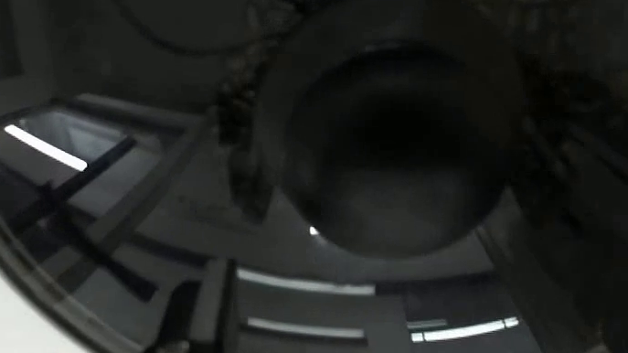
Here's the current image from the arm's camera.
- estimated 3D distance, the spot at pixel <480, 120> to the knob @ <398, 154>: 2 cm.
- the knob @ <398, 154> camera distance: 13 cm.
- depth of the spot at pixel <163, 78>: 28 cm.
- the spot at pixel <480, 120> or the spot at pixel <513, 9> farther away: The spot at pixel <513, 9>.
- the spot at pixel <595, 62> z-depth: 26 cm.
- estimated depth of the spot at pixel <550, 63>: 27 cm.
- line length the spot at pixel <550, 63> to the spot at pixel <201, 5>: 14 cm.
